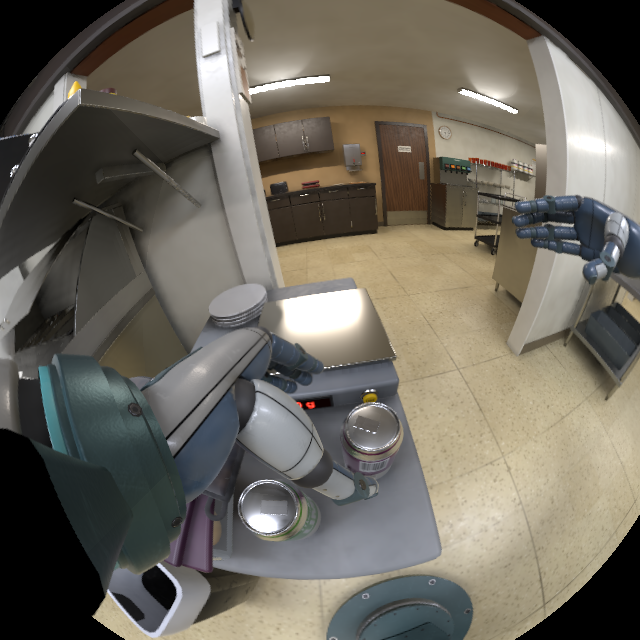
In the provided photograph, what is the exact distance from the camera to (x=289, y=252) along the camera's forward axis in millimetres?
3334

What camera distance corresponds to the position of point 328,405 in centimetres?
33.3

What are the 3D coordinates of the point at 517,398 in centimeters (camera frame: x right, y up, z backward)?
(115.2, -45.8, -90.2)

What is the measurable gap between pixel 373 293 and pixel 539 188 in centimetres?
175.4

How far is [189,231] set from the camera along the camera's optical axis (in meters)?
0.628

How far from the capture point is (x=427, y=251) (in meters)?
2.753

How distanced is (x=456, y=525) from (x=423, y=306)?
1.589 metres

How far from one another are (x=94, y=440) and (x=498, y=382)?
154.8 centimetres

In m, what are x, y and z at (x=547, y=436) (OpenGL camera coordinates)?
(1.229, -0.630, -0.647)

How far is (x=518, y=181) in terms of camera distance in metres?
3.204

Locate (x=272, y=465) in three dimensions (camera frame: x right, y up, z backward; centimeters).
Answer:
(-1.9, -5.8, -7.6)

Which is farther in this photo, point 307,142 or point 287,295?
point 307,142

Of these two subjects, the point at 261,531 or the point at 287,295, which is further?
the point at 287,295

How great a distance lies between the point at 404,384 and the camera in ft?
3.885

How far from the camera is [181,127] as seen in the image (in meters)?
0.274

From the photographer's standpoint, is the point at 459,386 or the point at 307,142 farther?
the point at 307,142

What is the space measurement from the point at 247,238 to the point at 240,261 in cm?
8.3

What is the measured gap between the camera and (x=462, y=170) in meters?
2.944

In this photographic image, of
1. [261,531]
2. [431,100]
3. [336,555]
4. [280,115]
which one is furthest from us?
[280,115]

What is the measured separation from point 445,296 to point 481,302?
360 millimetres

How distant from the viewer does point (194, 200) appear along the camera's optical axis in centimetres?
53.3

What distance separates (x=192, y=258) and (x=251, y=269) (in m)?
0.227

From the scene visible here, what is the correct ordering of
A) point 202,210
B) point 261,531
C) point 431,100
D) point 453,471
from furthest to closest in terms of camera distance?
point 431,100
point 453,471
point 202,210
point 261,531
